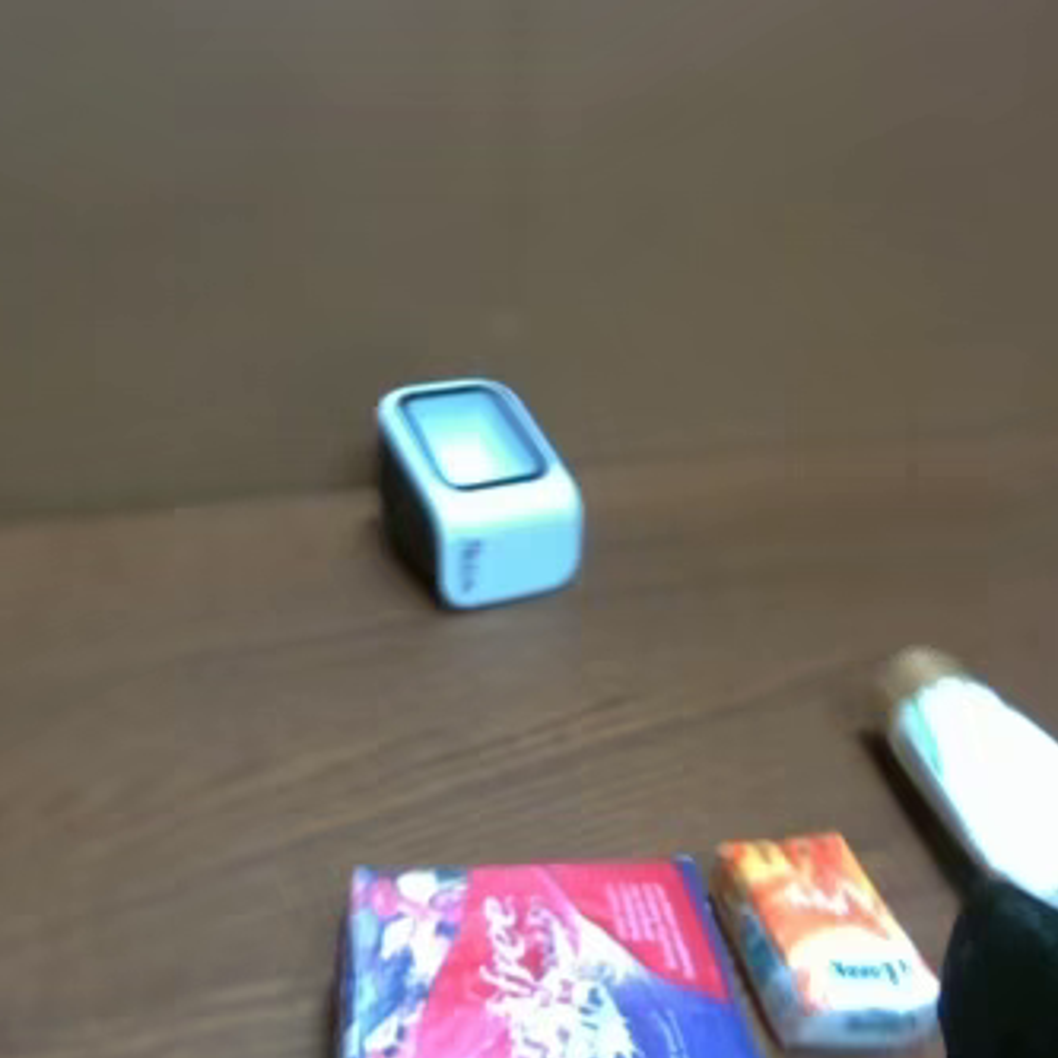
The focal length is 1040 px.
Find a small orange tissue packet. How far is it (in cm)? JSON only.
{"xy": [840, 980], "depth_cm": 34.6}
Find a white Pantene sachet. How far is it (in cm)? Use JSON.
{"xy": [1053, 830], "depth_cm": 38.7}
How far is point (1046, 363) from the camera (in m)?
0.855
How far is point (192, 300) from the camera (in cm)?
62.6
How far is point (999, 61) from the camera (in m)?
0.699
